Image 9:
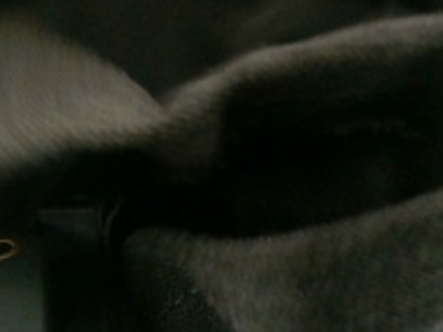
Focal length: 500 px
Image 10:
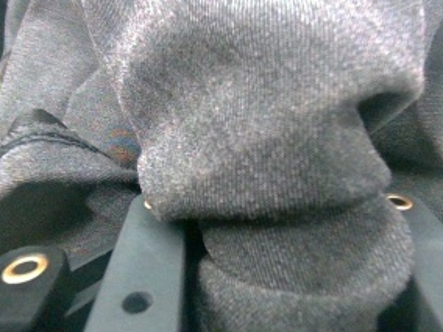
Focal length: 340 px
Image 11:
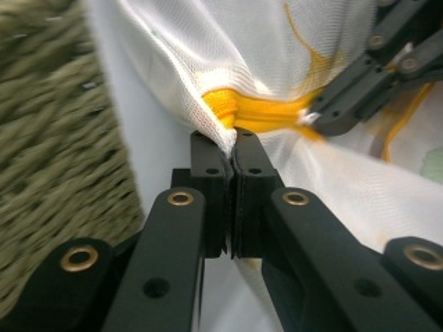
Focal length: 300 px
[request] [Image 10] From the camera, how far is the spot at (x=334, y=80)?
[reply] 2.2 inches.
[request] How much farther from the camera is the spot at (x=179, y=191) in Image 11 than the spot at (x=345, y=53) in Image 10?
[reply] 0.8 inches.
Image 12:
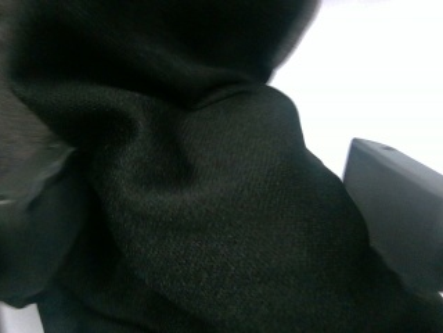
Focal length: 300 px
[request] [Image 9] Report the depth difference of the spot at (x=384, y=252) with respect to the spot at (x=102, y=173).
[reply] -1.0 inches.
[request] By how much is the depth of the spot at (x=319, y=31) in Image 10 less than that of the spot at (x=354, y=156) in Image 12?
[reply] 1.6 inches.
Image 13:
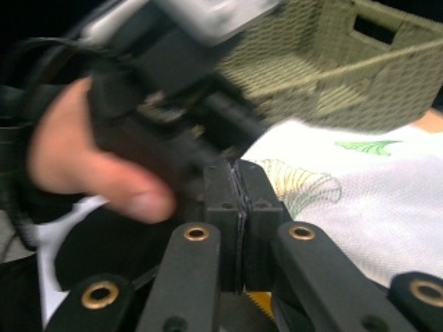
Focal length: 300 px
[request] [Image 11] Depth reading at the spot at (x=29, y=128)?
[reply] 2.8 inches.
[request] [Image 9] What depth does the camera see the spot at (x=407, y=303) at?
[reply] 2.8 inches.
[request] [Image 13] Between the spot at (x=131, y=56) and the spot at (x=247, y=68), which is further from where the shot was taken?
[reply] The spot at (x=247, y=68).
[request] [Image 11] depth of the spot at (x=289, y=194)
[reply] 3.0 inches.
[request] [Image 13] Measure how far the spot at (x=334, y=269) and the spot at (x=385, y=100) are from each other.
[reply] 14.3 inches.
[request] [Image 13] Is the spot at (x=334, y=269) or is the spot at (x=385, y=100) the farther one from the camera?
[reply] The spot at (x=385, y=100).
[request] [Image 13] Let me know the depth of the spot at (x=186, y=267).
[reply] 2.4 inches.
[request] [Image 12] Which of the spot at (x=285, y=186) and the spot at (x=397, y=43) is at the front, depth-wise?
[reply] The spot at (x=285, y=186).
